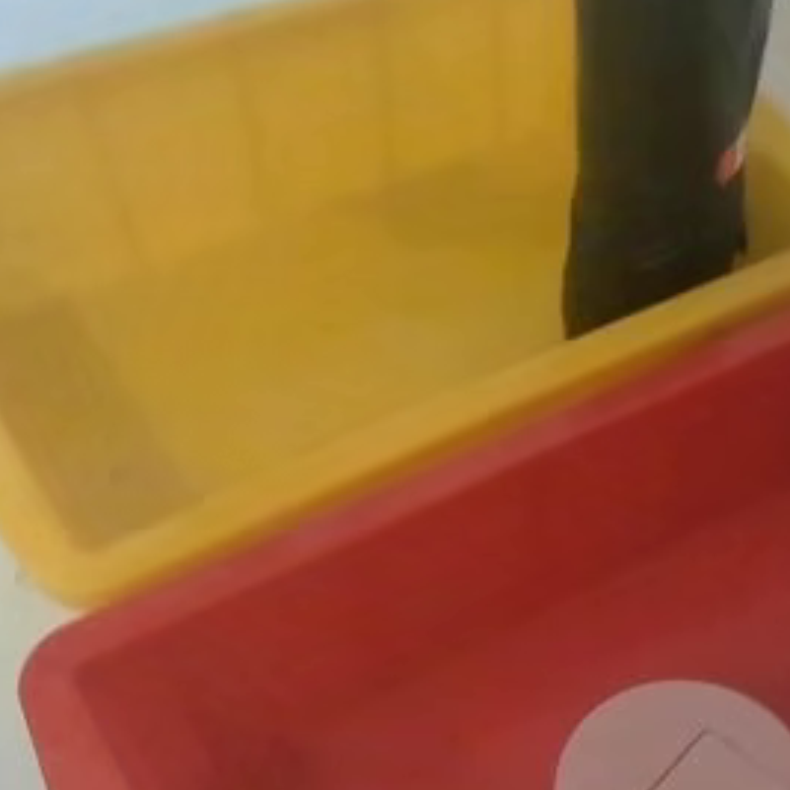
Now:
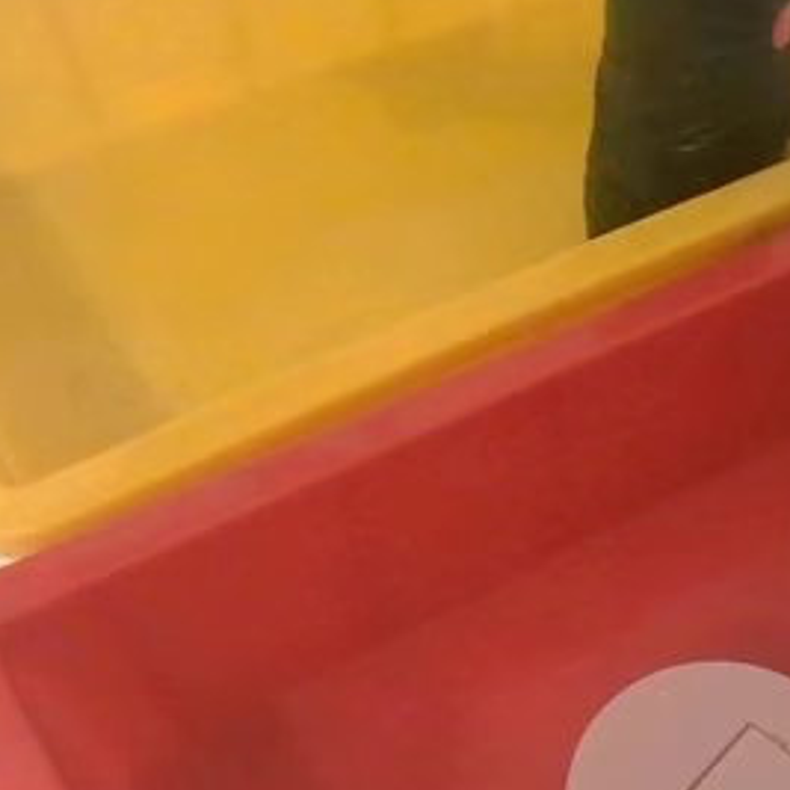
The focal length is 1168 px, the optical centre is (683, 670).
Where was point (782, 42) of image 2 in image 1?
[726, 177]
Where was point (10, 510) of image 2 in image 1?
[86, 570]
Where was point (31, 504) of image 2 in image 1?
[102, 566]
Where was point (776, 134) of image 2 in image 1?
[725, 250]
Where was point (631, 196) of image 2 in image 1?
[602, 305]
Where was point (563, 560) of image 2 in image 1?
[549, 616]
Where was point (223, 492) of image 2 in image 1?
[264, 553]
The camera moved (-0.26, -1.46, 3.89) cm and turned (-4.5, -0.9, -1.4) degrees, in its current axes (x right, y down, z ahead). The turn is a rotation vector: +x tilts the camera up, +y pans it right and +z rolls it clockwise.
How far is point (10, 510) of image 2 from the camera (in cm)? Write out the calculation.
Same point in image 1: (86, 570)
Lens distortion: too large to triangulate
Depth by eye ≈ 20.3 cm
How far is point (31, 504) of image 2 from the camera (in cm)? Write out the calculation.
Same point in image 1: (102, 566)
Lens distortion: small
Corrected for the turn = (102, 566) rotated by (4.5, 0.9, 1.4) degrees = (123, 460)
Disparity in x = 123 - 31 = 92 px
Pixels from centre = 123 - 683 = -560 px
Depth = (focal length × move right - pixels from centre × move ahead) / disparity = (1168 × (-0.26) - (-560) × 3.89) / 92 = (-303.68 - (-2178.4)) / 92 = 1874.72 / 92 = 20.4 cm
